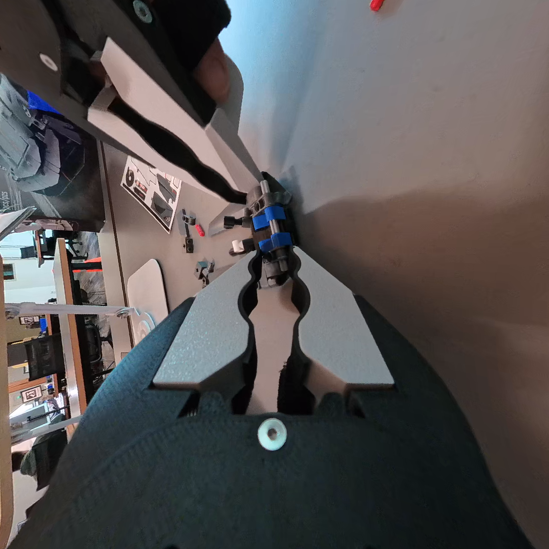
Operator: The spot at pixel [279, 478] and the spot at pixel [26, 11]: which one is nearer to the camera? Tell me briefly.
Robot: The spot at pixel [279, 478] is closer.
Operator: Distance of the spot at pixel [307, 360] from the lens? Tell me briefly.
Robot: About 69 millimeters.
Operator: For this image, determine the depth of the spot at pixel [26, 342]. Tell me briefly.
Robot: 2572 millimeters or so.
Operator: The spot at pixel [40, 277] — depth? Tell me briefly.
Robot: Estimated at 4799 millimeters.
Operator: How far is the spot at pixel [194, 57] from where the picture was taken? Tell me briefly.
Robot: Close to 101 millimeters.
